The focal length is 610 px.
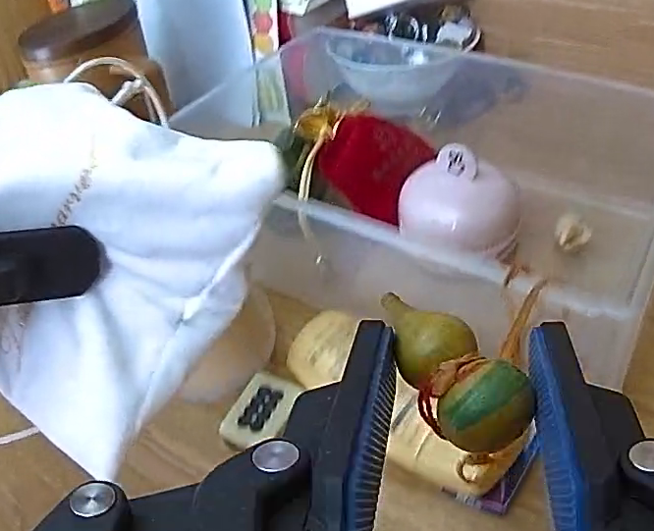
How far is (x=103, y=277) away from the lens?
0.160 metres

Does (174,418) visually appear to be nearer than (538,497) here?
No

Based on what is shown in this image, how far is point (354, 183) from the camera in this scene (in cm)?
32.0

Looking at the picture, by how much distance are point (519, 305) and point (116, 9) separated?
32.4cm

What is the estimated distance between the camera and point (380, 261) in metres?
0.236

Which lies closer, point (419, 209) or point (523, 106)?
point (419, 209)

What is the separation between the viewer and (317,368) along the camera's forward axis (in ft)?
0.813

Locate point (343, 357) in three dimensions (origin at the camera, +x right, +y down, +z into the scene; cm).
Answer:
(0.6, 3.7, 24.5)

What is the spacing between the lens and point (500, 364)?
10.7 cm

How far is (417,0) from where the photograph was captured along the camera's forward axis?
1.215 ft

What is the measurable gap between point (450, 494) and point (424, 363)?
131mm

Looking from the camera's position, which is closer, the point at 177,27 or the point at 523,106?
the point at 523,106

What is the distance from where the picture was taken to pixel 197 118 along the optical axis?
1.084 feet

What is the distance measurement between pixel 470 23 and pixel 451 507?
1.056 ft

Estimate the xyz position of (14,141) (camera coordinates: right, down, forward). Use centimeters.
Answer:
(-8.6, -3.0, 14.7)

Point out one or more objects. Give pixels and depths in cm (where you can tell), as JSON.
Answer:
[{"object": "clear plastic bin", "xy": [648, 217]}, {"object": "small gourd charm", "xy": [465, 376], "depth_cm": 10.7}]

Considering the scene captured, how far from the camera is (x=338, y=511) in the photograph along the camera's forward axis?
74mm

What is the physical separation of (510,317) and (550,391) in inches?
4.83
